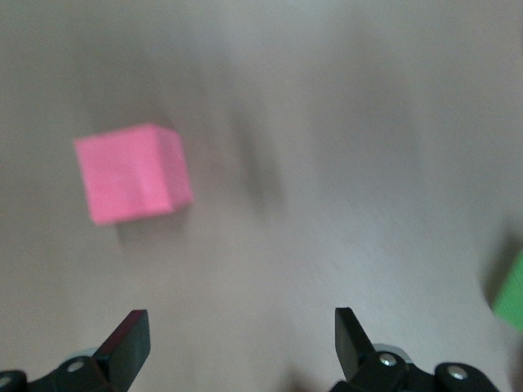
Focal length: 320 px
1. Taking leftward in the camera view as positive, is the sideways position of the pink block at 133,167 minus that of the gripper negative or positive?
positive
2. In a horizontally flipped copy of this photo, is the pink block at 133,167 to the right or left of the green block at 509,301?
right
